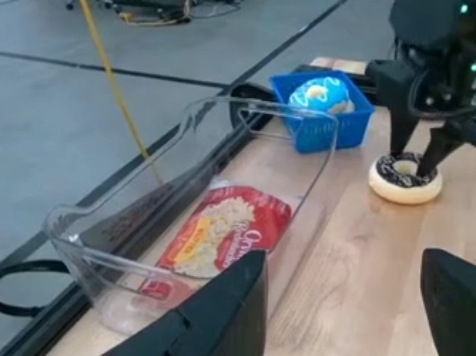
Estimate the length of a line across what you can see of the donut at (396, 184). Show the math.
True size ≈ 8.1 cm
Opposite edges: (368, 178), (441, 178)
Apparent size = 441 − 368 = 73 px
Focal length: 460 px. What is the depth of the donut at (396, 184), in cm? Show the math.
Depth = focal length × true size / apparent size = 460 × 8.1 / 73 = 51.0 cm
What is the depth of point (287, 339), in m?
0.368
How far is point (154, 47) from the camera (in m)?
3.509
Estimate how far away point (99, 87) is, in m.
2.908
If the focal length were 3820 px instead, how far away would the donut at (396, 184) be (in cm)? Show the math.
Depth = focal length × true size / apparent size = 3820 × 8.1 / 73 = 423.9 cm
